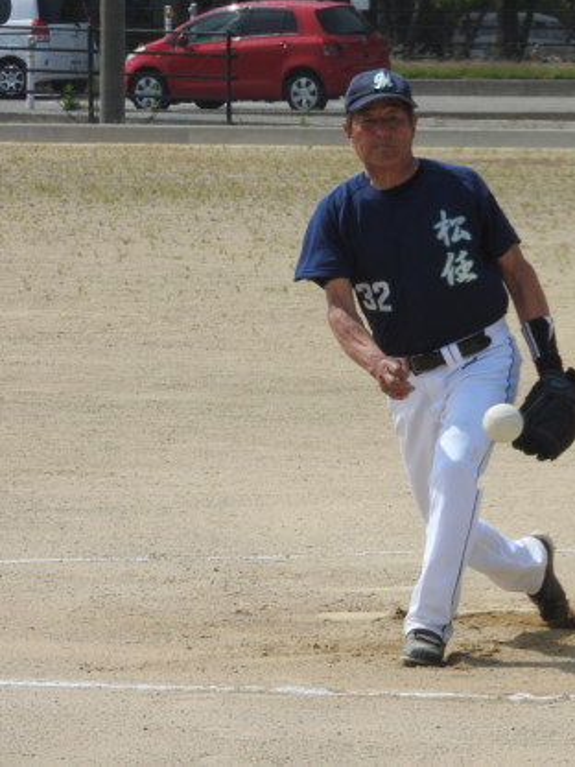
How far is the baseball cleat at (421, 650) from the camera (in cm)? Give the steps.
Edge pixels: (402, 647), (446, 647)
Physical size ≈ 11.5 cm
Size in pixels = 446 - 402 = 44 px
Focal length ≈ 7970 px
Depth = focal length × physical size / size in pixels = 7970 × 11.5 / 44 = 2083.1 cm
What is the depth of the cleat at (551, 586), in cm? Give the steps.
Edge pixels: (534, 535), (559, 626)
Physical size ≈ 26.2 cm
Size in pixels = √((559 - 534)² + (626 - 535)²) = 94 px
Depth = focal length × physical size / size in pixels = 7970 × 26.2 / 94 = 2221.4 cm
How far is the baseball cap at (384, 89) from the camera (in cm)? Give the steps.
Edge pixels: (344, 95), (411, 90)
Physical size ≈ 17.9 cm
Size in pixels = √((411 - 344)² + (95 - 90)²) = 67 px
Depth = focal length × physical size / size in pixels = 7970 × 17.9 / 67 = 2129.3 cm
